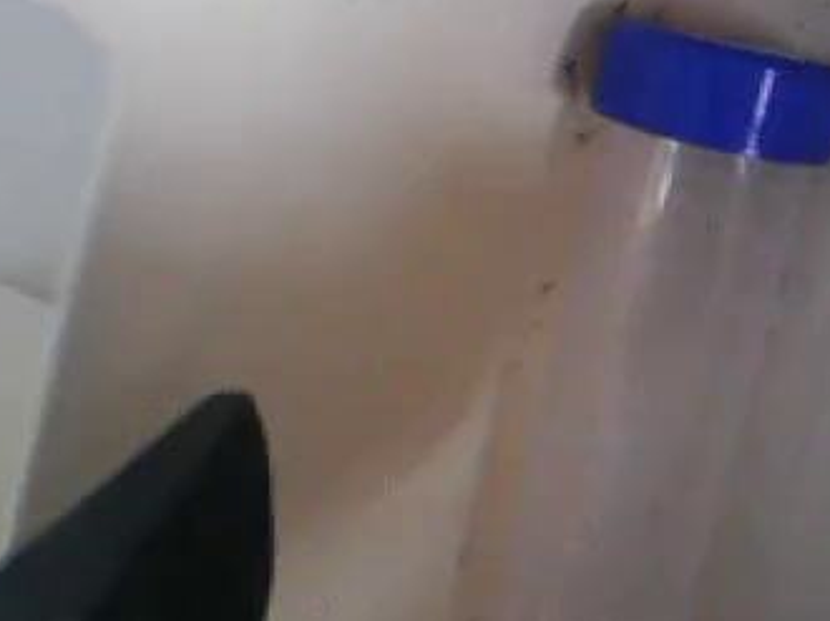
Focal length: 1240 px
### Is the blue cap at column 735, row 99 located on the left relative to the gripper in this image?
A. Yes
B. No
B

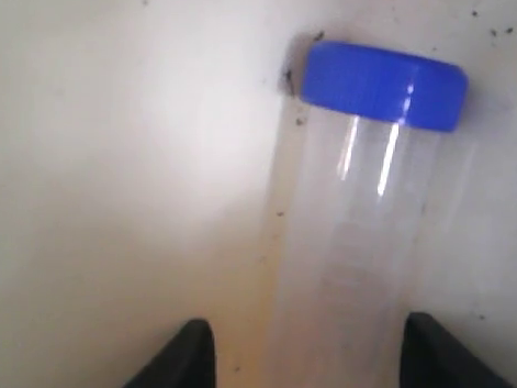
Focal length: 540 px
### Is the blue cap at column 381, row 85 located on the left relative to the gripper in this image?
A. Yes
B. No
B

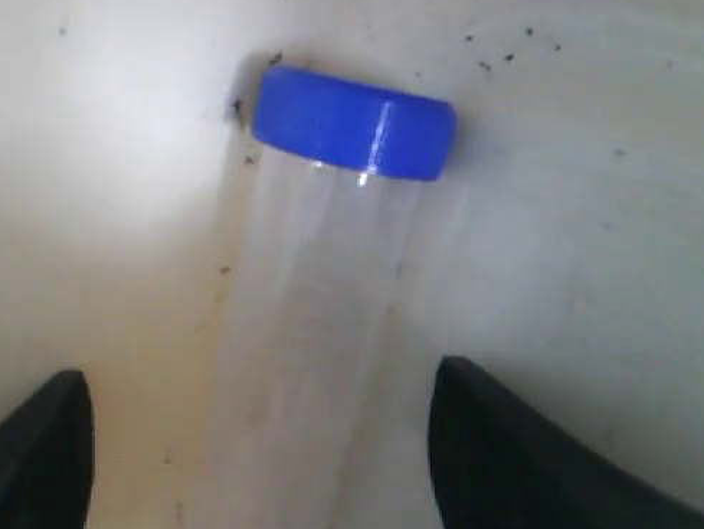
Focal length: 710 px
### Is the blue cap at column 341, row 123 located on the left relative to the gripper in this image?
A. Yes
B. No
B

